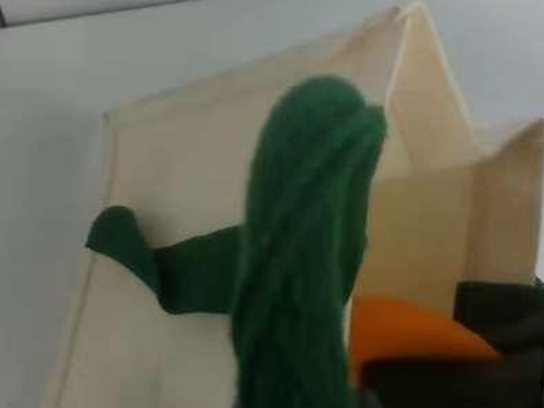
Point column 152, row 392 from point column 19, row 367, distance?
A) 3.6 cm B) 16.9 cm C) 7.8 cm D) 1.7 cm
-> C)
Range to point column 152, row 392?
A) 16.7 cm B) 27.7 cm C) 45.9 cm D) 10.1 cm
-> C)
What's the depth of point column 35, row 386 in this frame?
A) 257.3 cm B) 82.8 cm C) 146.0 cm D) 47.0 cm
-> D)
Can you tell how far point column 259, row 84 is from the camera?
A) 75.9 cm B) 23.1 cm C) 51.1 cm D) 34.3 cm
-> C)
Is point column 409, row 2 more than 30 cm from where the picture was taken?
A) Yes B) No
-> A)
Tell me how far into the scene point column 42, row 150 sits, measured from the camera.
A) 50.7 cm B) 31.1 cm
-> A)
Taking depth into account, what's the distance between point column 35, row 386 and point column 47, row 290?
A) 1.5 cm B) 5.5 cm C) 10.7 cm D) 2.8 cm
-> B)
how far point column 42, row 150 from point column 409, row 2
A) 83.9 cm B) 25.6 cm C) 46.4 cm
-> B)
